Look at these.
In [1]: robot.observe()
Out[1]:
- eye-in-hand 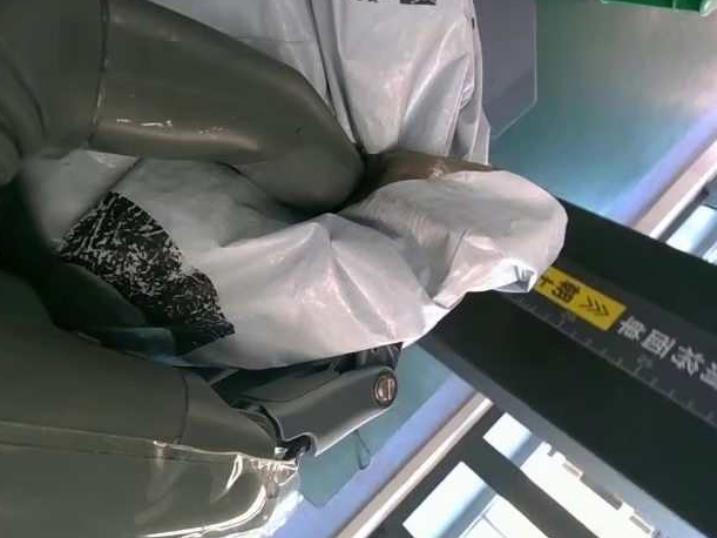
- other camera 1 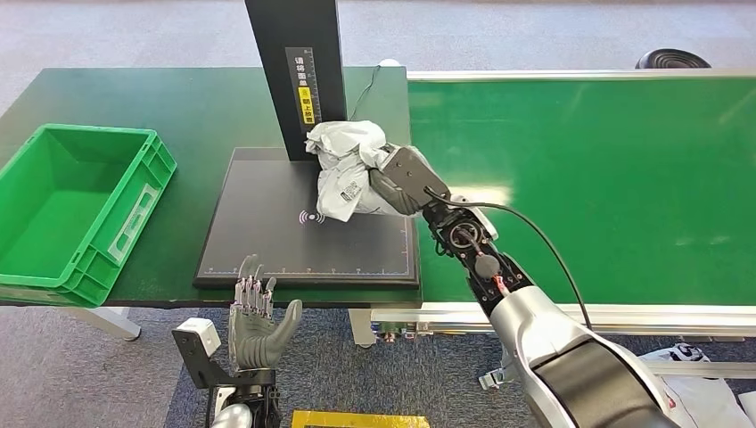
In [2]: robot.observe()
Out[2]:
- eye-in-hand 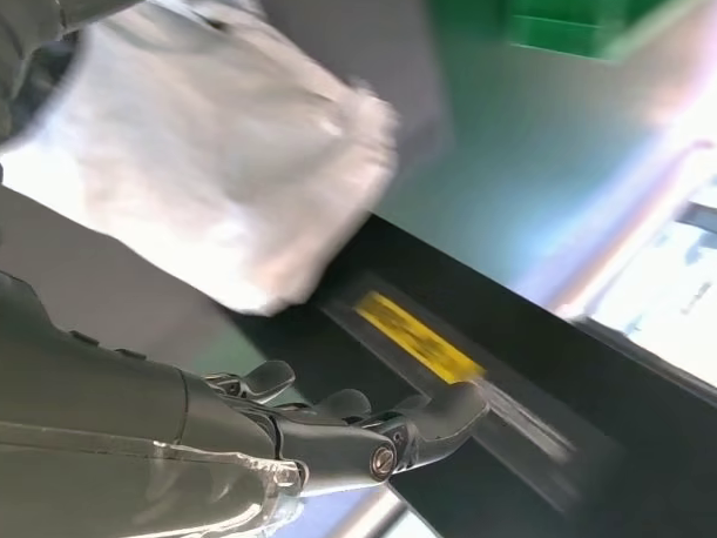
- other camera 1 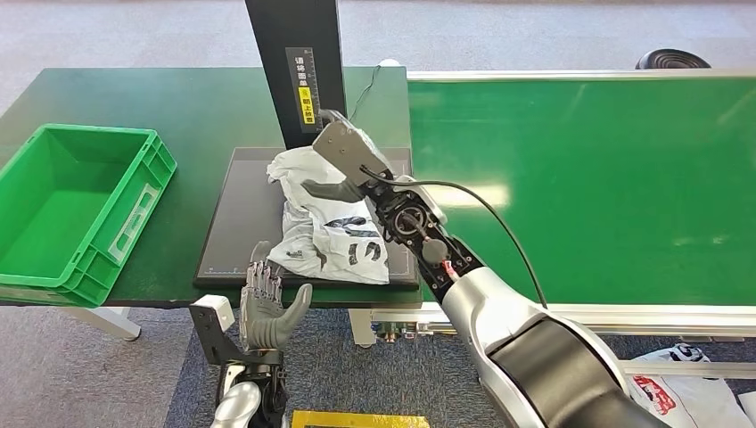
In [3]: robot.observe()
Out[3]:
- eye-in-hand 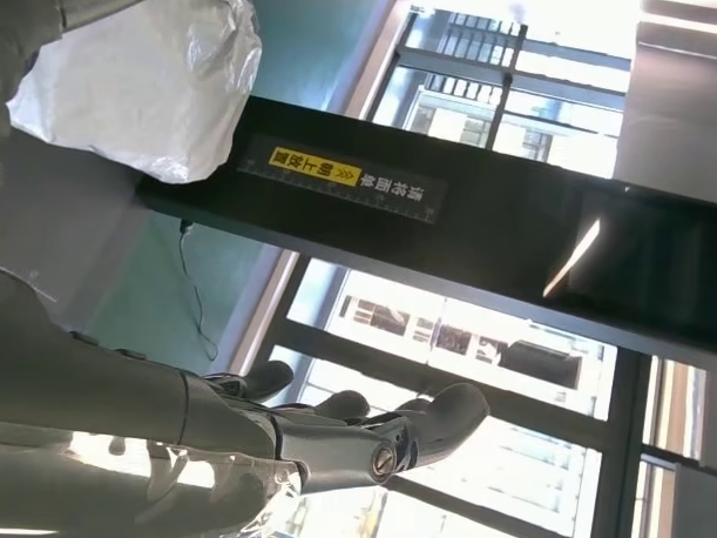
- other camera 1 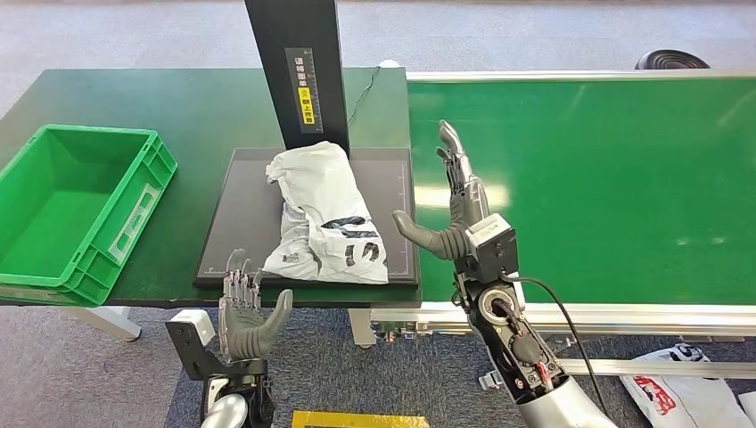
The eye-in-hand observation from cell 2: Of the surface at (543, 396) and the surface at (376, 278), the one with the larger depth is the surface at (376, 278).
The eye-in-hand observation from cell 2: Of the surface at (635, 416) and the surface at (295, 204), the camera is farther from the surface at (295, 204).
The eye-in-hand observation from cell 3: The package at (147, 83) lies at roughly 35.9 centimetres from the camera.
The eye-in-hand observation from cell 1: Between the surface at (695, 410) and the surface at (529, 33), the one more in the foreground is the surface at (695, 410).
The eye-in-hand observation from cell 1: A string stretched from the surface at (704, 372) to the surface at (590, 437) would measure 6.9 centimetres.
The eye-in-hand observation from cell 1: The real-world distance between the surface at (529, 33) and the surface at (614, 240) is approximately 23.1 centimetres.
